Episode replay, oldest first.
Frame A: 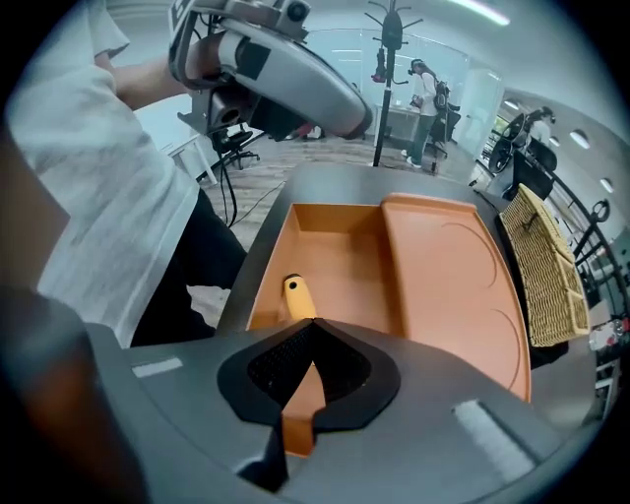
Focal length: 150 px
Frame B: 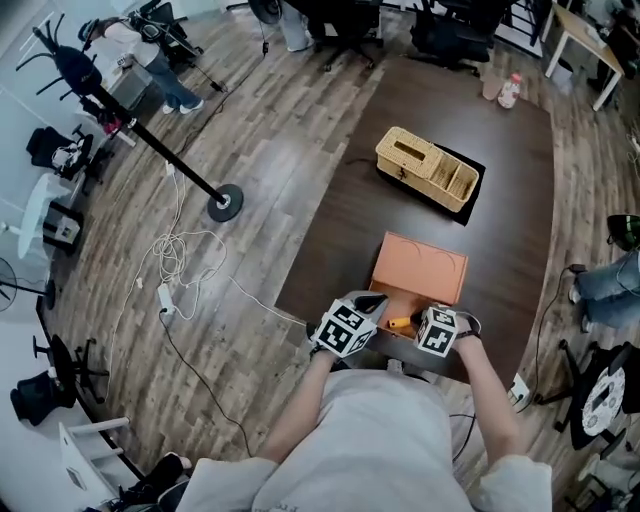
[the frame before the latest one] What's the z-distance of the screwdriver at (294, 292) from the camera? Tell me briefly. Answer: It's roughly 0.156 metres from the lens.
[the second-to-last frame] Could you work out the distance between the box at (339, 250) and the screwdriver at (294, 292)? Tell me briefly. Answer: About 0.088 metres.
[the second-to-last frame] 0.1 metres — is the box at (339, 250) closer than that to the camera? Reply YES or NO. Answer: NO
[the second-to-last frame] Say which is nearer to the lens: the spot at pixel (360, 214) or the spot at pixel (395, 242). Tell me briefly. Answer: The spot at pixel (395, 242), by the look of it.
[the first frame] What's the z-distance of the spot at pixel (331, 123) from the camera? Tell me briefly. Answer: Looks like 0.063 metres.
